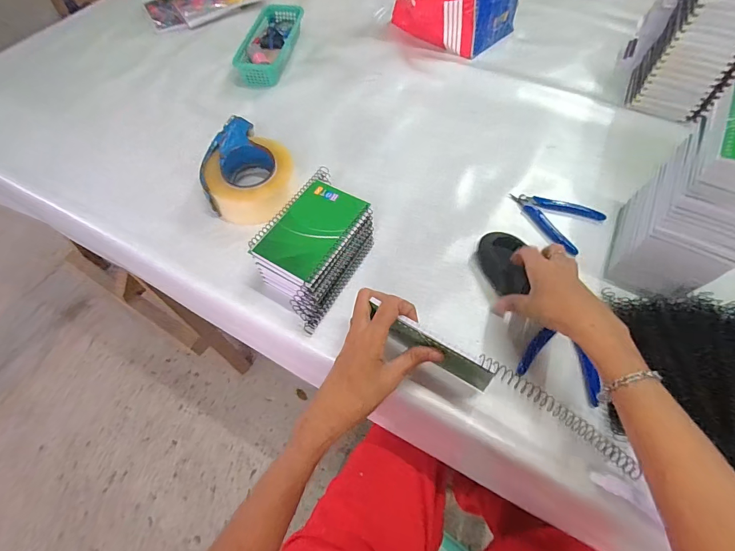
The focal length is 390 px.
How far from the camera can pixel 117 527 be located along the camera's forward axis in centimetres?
98.2

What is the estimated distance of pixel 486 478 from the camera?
0.510 meters

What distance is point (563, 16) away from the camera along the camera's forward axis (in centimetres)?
78.7

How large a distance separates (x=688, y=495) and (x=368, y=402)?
0.757ft

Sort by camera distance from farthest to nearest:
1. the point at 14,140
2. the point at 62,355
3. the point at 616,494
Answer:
the point at 62,355 > the point at 14,140 > the point at 616,494

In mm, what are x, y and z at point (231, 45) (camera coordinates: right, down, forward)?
(-279, -470, 754)

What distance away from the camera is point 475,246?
526 millimetres

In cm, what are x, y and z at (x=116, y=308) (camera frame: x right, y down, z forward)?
(-84.5, 10.8, 125.7)

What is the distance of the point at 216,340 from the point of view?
1114 millimetres

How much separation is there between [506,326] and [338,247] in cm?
22.2

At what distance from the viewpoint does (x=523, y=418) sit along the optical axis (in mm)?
424

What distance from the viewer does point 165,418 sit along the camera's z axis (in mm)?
1123

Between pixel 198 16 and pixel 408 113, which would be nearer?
pixel 408 113

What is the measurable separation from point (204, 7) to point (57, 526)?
132.0 cm

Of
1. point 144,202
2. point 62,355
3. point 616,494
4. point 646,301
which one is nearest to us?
point 616,494

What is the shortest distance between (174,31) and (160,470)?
1.099 meters

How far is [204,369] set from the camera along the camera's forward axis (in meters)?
1.201

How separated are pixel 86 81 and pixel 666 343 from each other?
954mm

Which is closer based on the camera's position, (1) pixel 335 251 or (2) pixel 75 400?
(1) pixel 335 251

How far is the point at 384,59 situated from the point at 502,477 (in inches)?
28.06

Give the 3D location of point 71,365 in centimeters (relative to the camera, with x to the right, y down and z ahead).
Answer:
(-90.4, 27.2, 113.8)

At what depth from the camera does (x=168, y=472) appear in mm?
1058

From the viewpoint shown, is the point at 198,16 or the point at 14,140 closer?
the point at 14,140
